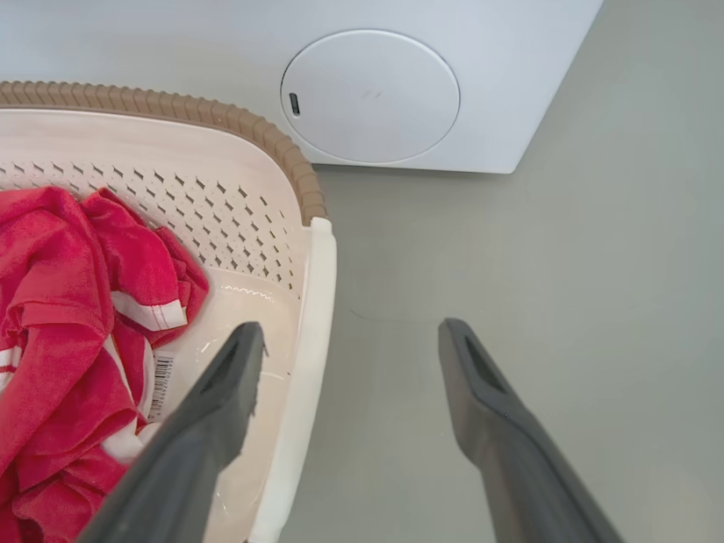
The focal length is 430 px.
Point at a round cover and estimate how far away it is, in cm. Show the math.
Position in the image: (369, 97)
Edge pixels: (282, 96), (460, 96)
Apparent size = 460 − 282 = 178 px
Physical size ≈ 11.6 cm
Distance from the camera = focal length × physical size / apparent size = 430 × 11.6 / 178 = 28.0 cm
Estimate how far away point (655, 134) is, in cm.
35.8
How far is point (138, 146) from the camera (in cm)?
23.1
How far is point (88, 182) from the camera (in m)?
0.26
